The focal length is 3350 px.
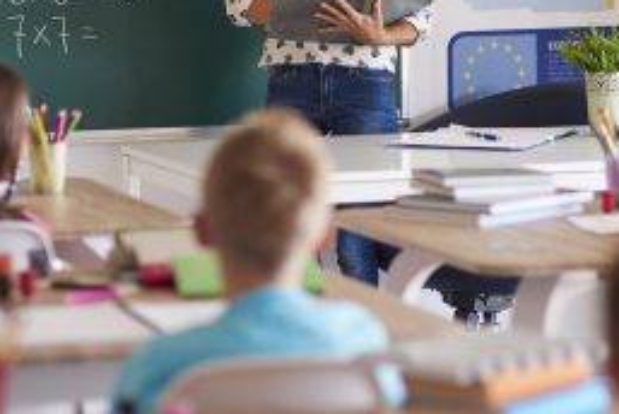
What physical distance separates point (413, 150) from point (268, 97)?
1.57m

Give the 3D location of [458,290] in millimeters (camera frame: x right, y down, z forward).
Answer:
(387, 215, 8686)

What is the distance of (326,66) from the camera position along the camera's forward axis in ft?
31.2

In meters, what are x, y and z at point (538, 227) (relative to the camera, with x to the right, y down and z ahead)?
(0.45, 0.04, 6.55)

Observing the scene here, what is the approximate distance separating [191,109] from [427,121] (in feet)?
2.54

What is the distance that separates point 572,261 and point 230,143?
77.2 inches

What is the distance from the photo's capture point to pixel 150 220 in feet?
22.5

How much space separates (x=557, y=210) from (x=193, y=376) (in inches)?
122

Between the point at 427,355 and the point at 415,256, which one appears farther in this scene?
the point at 415,256

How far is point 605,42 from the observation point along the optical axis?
318 inches

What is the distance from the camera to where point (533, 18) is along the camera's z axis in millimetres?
10644

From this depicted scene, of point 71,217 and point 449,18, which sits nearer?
point 71,217

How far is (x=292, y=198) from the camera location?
4000 millimetres

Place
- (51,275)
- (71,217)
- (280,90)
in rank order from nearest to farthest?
(51,275) → (71,217) → (280,90)

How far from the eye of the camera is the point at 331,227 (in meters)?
7.37

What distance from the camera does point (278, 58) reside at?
9.63m

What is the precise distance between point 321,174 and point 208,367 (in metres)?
0.40

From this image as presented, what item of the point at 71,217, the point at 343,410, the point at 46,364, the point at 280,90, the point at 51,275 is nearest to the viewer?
the point at 343,410

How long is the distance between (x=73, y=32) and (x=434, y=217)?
3445 mm

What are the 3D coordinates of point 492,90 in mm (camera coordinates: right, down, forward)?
(580, -370, 10604)

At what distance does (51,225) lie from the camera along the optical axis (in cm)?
668

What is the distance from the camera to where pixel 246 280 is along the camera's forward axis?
13.3 ft

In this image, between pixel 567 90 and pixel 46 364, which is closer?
pixel 46 364
